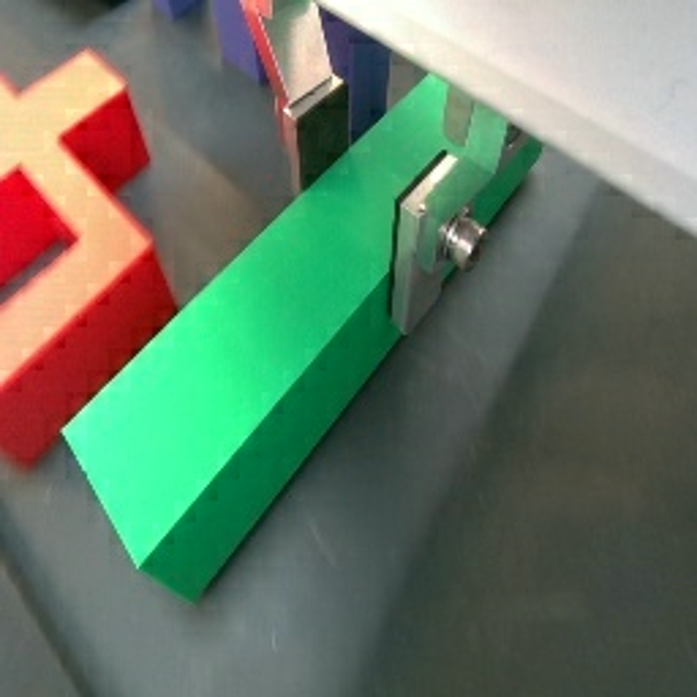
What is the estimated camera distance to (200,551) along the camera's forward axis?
0.119 meters

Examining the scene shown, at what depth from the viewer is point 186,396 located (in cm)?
11.8

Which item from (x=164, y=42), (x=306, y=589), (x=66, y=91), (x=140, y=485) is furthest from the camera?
(x=164, y=42)

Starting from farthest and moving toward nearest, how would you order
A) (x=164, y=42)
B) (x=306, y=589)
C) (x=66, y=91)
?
(x=164, y=42) > (x=66, y=91) > (x=306, y=589)

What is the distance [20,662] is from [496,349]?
16.6cm

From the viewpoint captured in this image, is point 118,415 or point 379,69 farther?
point 379,69

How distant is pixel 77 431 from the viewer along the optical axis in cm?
11.4

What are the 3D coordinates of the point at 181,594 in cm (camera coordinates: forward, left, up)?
(12.3, 4.6, -5.4)

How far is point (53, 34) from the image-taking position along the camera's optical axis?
243 millimetres

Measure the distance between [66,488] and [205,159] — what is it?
124 mm

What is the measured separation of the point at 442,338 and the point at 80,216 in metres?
0.137

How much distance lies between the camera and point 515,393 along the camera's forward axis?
0.144 metres

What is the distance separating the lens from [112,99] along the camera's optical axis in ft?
0.576

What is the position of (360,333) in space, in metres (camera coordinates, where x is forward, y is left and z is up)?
(0.139, -0.007, 0.004)

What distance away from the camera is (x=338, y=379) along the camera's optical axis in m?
0.141

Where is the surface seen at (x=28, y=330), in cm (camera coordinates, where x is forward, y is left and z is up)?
(13.0, 9.7, 0.4)

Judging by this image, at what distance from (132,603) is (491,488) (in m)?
0.111

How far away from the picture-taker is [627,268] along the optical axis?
0.146 m

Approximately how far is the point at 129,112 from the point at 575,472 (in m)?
0.198

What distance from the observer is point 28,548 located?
134 millimetres

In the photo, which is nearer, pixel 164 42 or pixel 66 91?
pixel 66 91

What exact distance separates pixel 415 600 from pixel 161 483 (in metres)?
0.072

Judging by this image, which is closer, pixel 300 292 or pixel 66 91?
pixel 300 292
